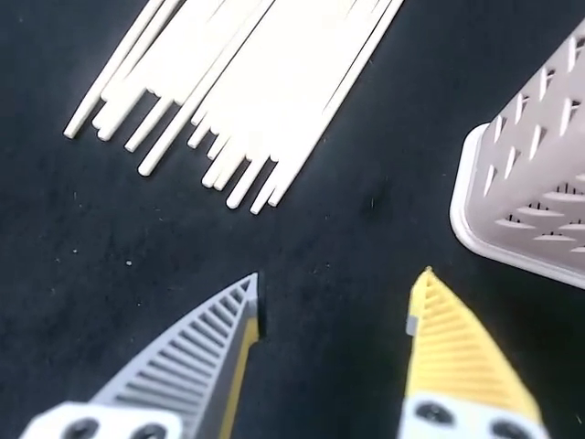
How far does the chopsticks @ (248, 82) lie from the point of view of this shot? Answer in a sentence.
Answer:
That's 21.4cm.
Give me the range from the camera to the surface at (451, 98). Tell me briefly.
Answer:
Roughly 22.0cm.
The surface at (523, 309) is further than the surface at (448, 362) by how much? Tell me briefly.
Answer:
Roughly 9.4cm.
what depth is the surface at (306, 378) at
Answer in a sentence.
Answer:
It's roughly 17.2cm from the lens.
Which is farther away in this picture, the surface at (539, 203) or the surface at (139, 392)? Tell me briefly.
Answer:
Looks like the surface at (539, 203).
